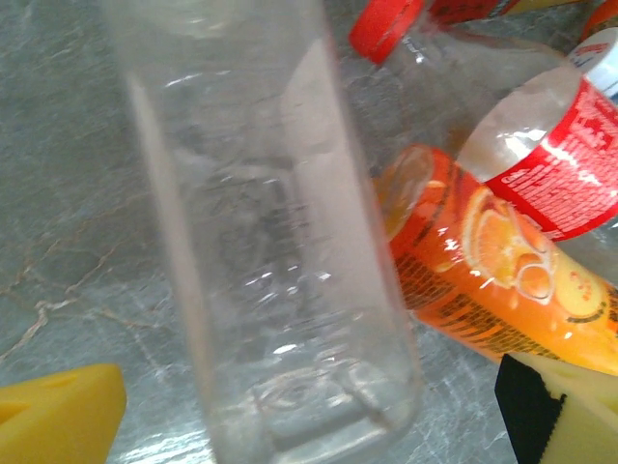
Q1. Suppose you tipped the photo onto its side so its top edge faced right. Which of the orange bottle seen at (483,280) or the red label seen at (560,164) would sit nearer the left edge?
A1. the orange bottle

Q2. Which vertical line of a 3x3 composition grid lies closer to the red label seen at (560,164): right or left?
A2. right

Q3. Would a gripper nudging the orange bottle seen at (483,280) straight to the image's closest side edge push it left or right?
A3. right

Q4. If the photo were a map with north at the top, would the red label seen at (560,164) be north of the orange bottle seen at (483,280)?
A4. yes

